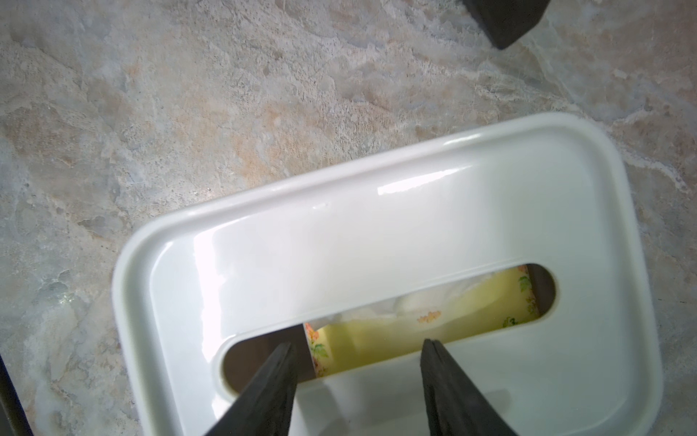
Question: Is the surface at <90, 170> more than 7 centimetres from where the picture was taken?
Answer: Yes

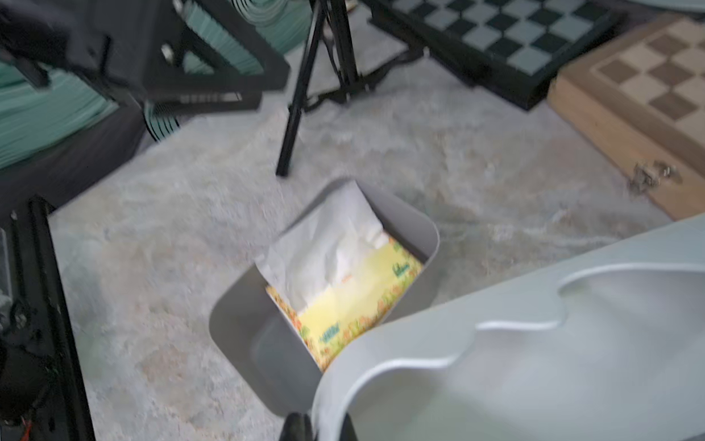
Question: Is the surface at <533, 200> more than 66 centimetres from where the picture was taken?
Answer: No

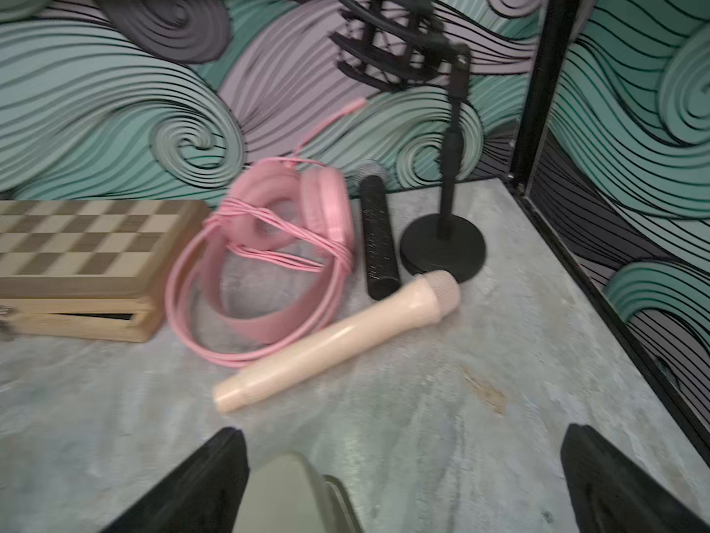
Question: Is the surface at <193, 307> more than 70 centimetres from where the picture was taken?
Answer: No

